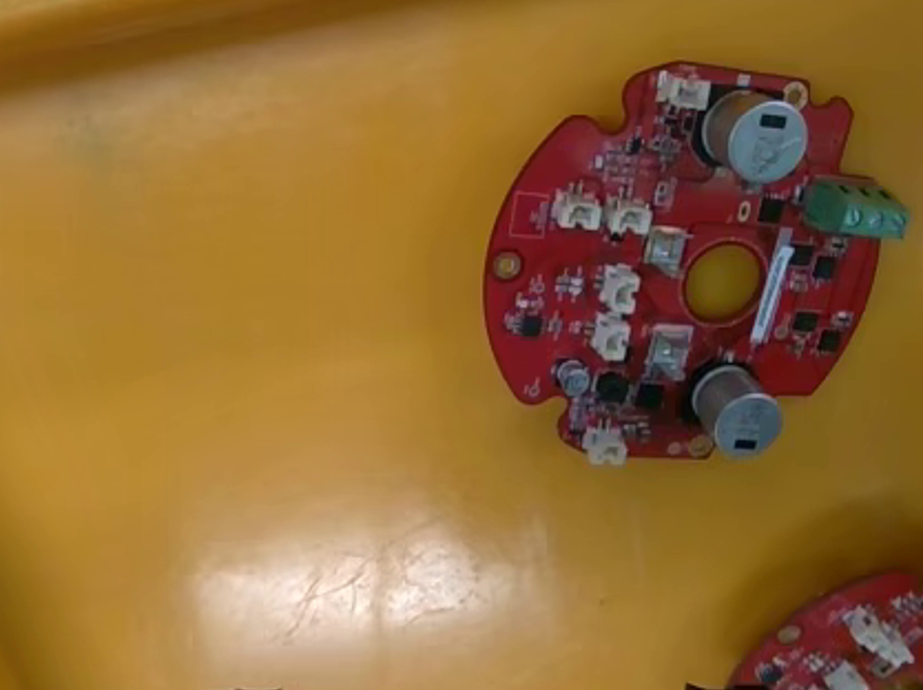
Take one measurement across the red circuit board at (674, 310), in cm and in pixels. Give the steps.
Physical size: about 9.0 cm
Edges: (657, 453), (706, 65)
Size in pixels = sqrt((706 - 657)^2 + (453 - 65)^2) = 391 px
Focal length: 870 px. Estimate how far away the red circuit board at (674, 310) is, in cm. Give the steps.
Distance from the camera = focal length * physical size / size in pixels = 870 * 9.0 / 391 = 20.0 cm
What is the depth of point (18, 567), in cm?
23.0
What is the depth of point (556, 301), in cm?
18.9
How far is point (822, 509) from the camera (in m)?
0.224
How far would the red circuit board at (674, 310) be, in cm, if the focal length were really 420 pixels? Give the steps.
Distance from the camera = focal length * physical size / size in pixels = 420 * 9.0 / 391 = 9.7 cm
